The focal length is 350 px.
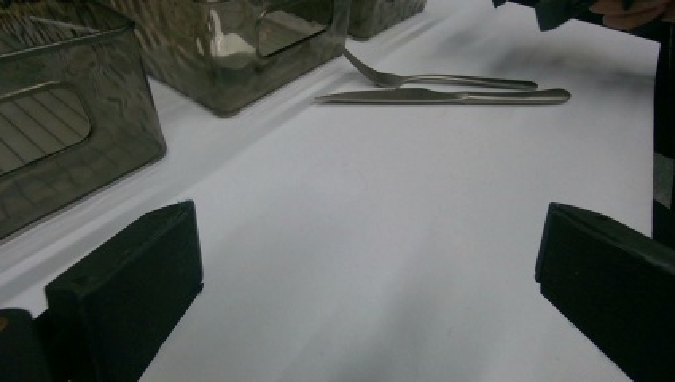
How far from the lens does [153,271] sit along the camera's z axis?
67mm

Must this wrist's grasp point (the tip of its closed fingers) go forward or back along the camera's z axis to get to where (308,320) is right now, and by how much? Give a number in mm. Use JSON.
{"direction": "forward", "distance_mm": 39}

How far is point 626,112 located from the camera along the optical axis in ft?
1.01

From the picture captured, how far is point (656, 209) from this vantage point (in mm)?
227

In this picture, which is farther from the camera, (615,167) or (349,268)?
(615,167)

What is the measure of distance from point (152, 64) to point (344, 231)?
0.19 metres

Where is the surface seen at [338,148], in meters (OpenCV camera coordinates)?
(0.000, -0.029, 0.234)

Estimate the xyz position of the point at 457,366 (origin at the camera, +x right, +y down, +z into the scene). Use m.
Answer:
(0.051, 0.075, 0.146)

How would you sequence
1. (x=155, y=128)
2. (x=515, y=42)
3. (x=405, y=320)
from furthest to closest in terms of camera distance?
1. (x=515, y=42)
2. (x=155, y=128)
3. (x=405, y=320)

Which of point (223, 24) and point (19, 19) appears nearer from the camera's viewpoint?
point (223, 24)

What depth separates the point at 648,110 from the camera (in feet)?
1.04

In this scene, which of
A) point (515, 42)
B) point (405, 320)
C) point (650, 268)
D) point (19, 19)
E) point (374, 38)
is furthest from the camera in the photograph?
point (515, 42)

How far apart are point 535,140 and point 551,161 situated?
0.02 m

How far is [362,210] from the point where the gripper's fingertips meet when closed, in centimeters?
8.6

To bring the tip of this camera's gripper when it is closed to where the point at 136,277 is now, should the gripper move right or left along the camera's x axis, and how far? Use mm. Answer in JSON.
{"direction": "left", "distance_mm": 46}

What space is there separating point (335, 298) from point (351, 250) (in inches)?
1.10

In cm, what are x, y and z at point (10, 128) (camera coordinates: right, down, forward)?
(-18.2, -3.5, 19.1)

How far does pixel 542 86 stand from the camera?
32.6cm

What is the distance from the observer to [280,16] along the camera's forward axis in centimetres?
24.7

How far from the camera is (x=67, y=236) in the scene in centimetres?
16.9

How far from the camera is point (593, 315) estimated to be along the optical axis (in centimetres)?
7.2

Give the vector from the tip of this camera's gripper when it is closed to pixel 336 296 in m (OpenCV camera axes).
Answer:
(-0.010, 0.042, 0.049)

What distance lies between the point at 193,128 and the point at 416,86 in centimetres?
18.7

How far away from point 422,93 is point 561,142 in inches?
4.50

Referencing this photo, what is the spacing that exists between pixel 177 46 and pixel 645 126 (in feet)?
1.24

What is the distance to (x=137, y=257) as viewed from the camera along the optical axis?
0.06 metres

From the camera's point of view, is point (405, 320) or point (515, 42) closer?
point (405, 320)
